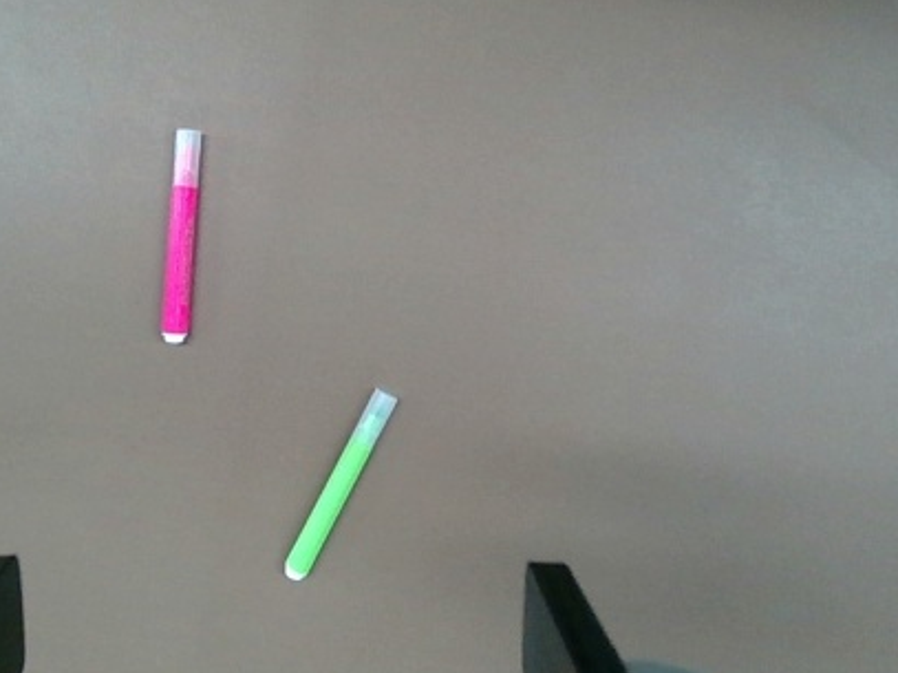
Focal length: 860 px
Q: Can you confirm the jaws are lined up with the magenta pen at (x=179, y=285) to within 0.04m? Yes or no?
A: No.
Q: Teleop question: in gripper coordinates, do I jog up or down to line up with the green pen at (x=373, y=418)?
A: Down.
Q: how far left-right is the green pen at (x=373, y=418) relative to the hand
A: Right 0.036m.
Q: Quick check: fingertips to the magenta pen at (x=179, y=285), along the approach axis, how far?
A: 0.373m.
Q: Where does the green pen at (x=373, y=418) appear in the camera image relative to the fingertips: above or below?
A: Above.
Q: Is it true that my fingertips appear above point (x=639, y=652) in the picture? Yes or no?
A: Yes.
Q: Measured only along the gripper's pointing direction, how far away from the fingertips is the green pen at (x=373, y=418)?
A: 0.366m.
